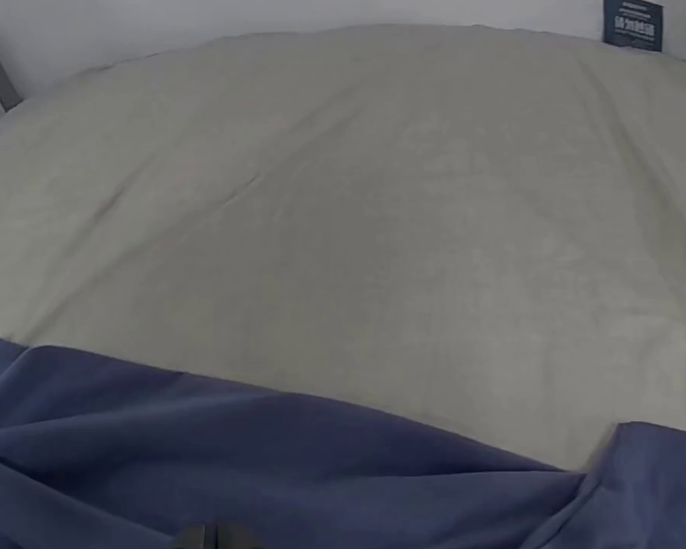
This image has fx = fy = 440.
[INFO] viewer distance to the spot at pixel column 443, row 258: 13 inches
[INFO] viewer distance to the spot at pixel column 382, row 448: 8 inches
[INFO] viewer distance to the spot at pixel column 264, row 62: 29 inches
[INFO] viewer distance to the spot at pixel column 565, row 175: 16 inches
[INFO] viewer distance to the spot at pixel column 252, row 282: 13 inches
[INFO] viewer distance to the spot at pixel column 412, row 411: 9 inches
